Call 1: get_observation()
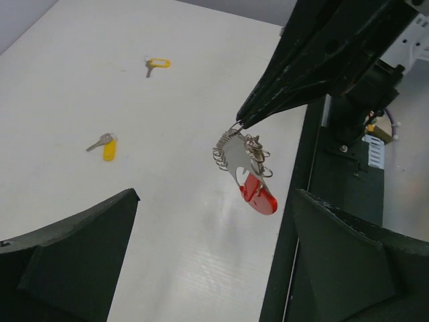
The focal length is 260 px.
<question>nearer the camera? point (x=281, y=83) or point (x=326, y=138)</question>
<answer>Point (x=281, y=83)</answer>
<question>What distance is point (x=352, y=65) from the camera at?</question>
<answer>Approx. 192mm</answer>
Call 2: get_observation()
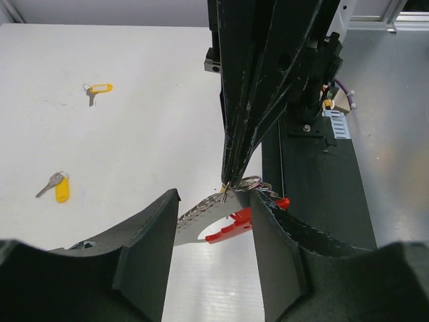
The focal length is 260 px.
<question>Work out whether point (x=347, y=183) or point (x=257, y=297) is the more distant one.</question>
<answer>Point (x=347, y=183)</answer>
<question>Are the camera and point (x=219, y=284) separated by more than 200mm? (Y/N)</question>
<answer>Y</answer>
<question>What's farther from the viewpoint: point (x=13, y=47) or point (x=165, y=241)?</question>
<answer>Point (x=13, y=47)</answer>
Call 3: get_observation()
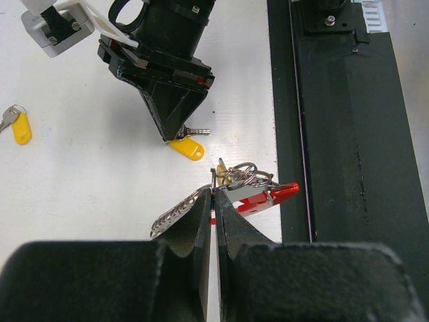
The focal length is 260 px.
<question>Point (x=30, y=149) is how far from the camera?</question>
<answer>Approx. 342mm</answer>
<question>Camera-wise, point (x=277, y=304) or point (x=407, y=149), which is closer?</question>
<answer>Point (x=277, y=304)</answer>
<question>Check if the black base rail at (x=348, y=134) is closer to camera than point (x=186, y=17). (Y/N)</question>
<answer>N</answer>
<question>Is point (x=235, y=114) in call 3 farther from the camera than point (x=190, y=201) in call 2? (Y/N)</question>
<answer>N</answer>
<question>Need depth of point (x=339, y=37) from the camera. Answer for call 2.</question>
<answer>Approx. 398mm</answer>
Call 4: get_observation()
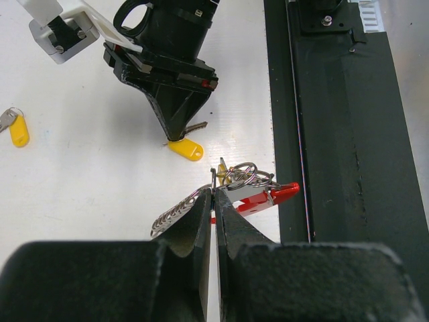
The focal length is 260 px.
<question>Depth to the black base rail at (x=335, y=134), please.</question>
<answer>Approx. 328mm</answer>
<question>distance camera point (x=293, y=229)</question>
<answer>Approx. 304mm</answer>
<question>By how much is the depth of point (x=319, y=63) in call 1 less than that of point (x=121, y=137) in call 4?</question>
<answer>169mm</answer>
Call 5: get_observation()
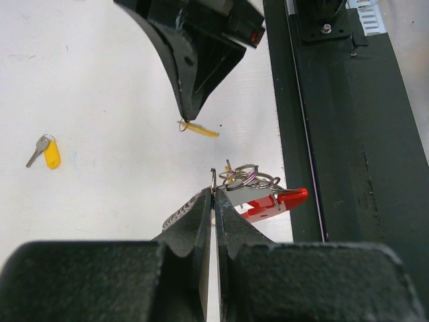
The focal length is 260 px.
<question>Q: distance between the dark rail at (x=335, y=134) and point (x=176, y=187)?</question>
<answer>Approx. 217mm</answer>
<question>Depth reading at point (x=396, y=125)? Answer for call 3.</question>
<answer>Approx. 327mm</answer>
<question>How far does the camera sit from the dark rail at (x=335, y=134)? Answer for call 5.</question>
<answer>Approx. 336mm</answer>
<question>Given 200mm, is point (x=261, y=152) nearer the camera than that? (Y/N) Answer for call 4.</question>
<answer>N</answer>
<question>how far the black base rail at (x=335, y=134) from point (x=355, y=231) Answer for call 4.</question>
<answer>Approx. 119mm</answer>
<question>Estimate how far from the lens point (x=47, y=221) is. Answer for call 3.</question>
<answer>Approx. 317mm</answer>
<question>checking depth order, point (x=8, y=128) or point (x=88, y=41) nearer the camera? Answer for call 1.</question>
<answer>Point (x=8, y=128)</answer>
